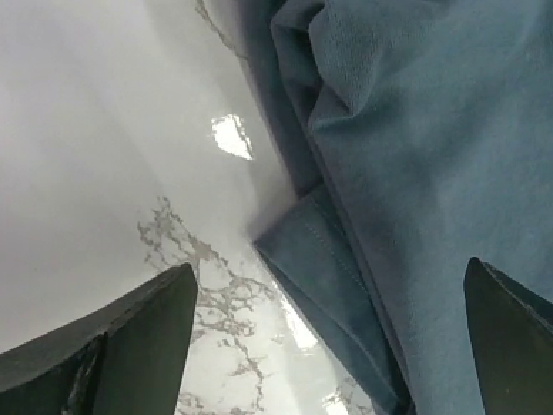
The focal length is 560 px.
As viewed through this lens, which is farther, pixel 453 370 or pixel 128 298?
pixel 453 370

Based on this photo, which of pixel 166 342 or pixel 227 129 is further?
pixel 227 129

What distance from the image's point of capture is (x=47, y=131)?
0.142m

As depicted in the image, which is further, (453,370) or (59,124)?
(453,370)

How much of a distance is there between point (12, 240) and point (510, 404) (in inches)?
4.83

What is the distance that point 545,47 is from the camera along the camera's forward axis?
0.178 meters

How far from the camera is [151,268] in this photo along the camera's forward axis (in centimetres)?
16.2

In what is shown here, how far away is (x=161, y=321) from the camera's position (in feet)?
0.407

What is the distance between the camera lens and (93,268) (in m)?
0.155

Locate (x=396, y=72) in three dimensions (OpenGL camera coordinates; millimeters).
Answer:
(33, 37, -152)

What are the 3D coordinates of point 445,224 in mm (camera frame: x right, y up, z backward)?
(54, -5, -174)

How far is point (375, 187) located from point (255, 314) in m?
0.056

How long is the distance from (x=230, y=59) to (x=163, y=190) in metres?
0.041

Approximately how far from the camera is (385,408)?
0.651 ft

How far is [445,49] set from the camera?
15.5 centimetres

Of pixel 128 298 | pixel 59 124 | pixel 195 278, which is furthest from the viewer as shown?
pixel 195 278

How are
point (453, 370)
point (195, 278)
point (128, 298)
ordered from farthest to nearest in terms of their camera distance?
point (453, 370), point (195, 278), point (128, 298)

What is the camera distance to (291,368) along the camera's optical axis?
0.191 m

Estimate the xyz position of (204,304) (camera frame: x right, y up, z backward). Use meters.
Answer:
(-0.021, -0.029, -0.171)

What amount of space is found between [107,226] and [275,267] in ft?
0.171

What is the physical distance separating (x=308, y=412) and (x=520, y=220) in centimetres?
10.3

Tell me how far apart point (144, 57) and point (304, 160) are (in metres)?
0.055

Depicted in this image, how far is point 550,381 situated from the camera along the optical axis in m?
0.087
